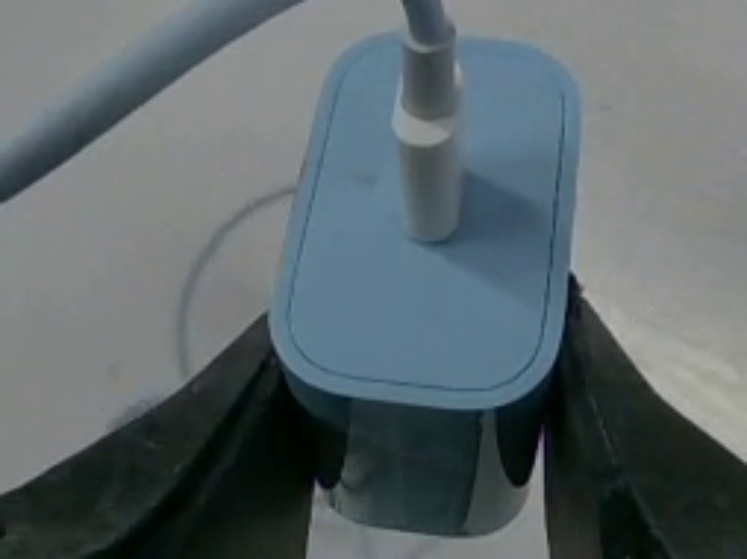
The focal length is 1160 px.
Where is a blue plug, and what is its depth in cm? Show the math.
Location: (424, 310)
Edge pixels: (281, 268), (562, 297)
Size in pixels = sqrt((562 - 281)**2 + (297 - 268)**2) = 282 px
Physical size ~ 2.7 cm
Distance from the camera = focal length * physical size / size in pixels = 1160 * 2.7 / 282 = 11.1 cm
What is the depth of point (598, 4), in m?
0.474
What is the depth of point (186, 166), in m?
0.505
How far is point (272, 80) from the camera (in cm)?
51.1
